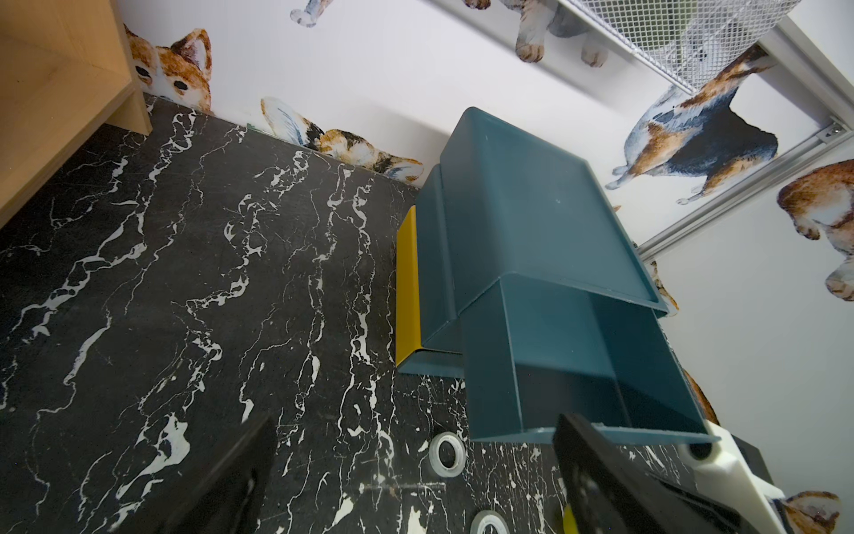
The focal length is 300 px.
**Question:** how far forward must the claw go to be level with the yellow strip at [407, 341]
Measure in cm. Round it. Just the number.
**Answer:** 21

**Question:** Is the yellow strip at [407, 341] located on the left relative to the gripper in this image?
**Answer:** yes

